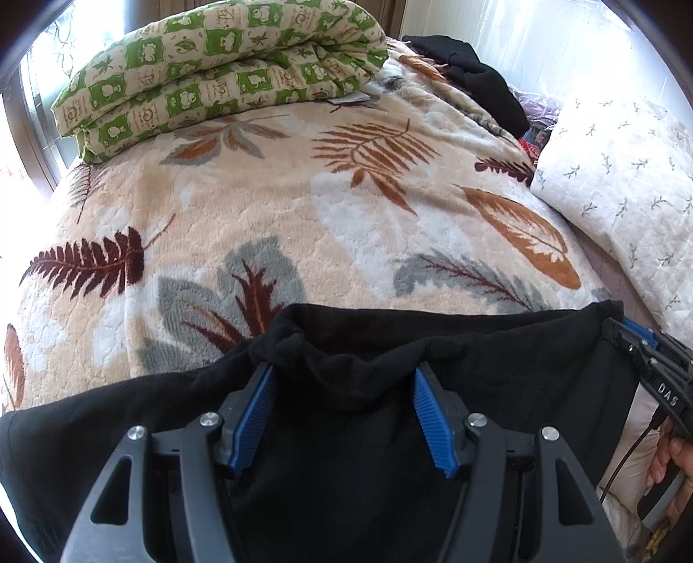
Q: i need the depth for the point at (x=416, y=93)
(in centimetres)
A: About 30.2 centimetres.
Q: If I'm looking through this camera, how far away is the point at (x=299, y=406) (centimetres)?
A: About 11.7 centimetres.
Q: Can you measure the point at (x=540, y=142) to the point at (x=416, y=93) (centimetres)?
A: About 21.1 centimetres.
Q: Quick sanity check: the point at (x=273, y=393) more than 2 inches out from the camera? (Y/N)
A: Y.
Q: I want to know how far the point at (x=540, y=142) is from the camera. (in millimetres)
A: About 275 millimetres.
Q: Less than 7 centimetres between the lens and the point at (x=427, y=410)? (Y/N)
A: N.
